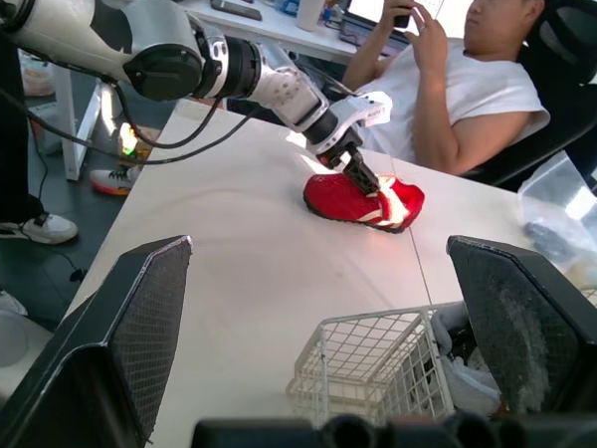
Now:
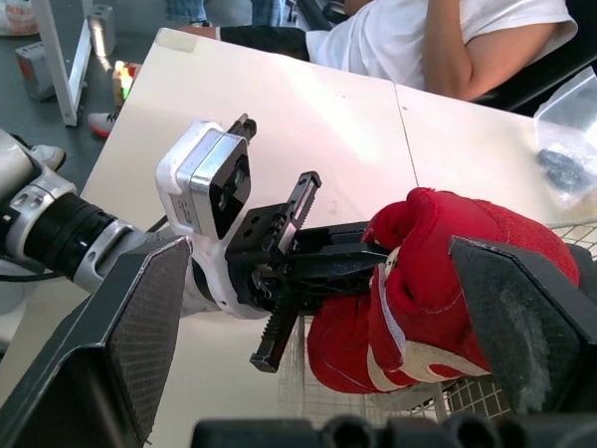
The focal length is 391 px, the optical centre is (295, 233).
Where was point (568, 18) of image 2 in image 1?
[541, 108]
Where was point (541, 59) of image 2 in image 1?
[519, 142]
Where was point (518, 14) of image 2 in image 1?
[498, 102]
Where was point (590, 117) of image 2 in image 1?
[569, 195]
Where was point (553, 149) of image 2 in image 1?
[538, 223]
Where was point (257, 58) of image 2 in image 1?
[265, 129]
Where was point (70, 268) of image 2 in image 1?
hidden
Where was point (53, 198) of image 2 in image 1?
moved
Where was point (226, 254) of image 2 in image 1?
moved
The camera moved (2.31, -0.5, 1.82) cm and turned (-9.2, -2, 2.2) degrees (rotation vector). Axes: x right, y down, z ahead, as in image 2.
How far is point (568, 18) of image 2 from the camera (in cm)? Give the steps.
Match in image 1: (541, 108)
Lens distortion: small
Corrected for the turn = (541, 108) rotated by (9.2, 2, -2.2) degrees = (572, 19)
Disparity in x = 572 - 568 = 4 px, too small to triangulate
Depth by eye ≈ 80.6 cm
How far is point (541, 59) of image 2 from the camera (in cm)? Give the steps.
Match in image 1: (519, 142)
Lens distortion: small
Corrected for the turn = (519, 142) rotated by (9.2, 2, -2.2) degrees = (545, 60)
Disparity in x = 545 - 541 = 4 px, too small to triangulate
Depth by eye ≈ 84.7 cm
